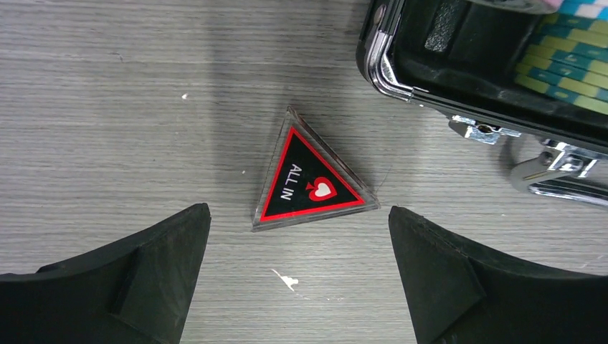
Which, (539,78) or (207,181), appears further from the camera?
(207,181)

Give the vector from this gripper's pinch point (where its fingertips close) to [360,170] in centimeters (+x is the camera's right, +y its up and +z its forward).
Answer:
(3.2, 2.0, 1.1)

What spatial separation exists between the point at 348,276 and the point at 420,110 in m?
0.11

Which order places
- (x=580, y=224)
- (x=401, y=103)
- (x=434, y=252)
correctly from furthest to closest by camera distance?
(x=580, y=224) → (x=401, y=103) → (x=434, y=252)

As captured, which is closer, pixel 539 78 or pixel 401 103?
pixel 539 78

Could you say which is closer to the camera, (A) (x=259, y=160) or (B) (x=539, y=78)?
(B) (x=539, y=78)

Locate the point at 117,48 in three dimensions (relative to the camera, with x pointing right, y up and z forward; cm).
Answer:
(-7.8, 5.2, 12.9)

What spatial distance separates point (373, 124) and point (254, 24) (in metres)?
0.07

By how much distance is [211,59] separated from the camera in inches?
5.19

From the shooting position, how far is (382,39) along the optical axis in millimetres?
99

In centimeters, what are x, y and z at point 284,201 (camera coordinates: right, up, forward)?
(-1.0, -1.5, 15.9)

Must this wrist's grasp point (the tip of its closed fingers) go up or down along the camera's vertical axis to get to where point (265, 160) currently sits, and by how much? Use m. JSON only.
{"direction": "up", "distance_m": 0.024}

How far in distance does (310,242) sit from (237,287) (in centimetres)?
6.0

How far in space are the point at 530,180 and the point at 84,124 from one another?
0.21 meters

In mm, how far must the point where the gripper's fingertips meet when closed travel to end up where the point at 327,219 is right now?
32

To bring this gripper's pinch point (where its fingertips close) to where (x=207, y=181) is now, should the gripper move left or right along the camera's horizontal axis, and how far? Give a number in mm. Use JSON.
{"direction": "left", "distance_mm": 47}

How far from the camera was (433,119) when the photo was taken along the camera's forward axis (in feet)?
0.49

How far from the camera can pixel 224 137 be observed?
150 millimetres

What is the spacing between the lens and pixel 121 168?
0.16 metres

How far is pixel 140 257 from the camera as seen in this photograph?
8.7cm

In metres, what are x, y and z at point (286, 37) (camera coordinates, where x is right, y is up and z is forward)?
(-0.007, 0.056, 0.129)

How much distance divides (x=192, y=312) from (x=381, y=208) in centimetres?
14.7

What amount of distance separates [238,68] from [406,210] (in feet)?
0.31

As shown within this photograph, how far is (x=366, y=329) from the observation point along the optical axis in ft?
0.74

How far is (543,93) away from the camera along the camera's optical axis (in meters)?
0.10

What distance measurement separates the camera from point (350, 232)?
18.1 cm

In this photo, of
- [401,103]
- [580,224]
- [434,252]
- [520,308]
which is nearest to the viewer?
[520,308]
